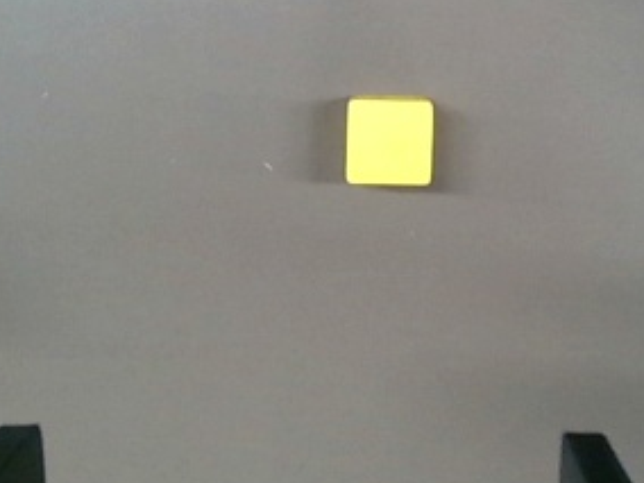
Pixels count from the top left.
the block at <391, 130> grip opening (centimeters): 4.9
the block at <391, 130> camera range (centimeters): 51.2
